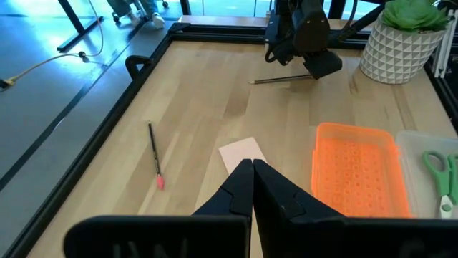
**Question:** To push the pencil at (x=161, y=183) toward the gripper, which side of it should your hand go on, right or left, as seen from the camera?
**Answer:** left

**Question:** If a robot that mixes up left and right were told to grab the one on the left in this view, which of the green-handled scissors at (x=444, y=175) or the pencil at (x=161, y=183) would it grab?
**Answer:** the green-handled scissors

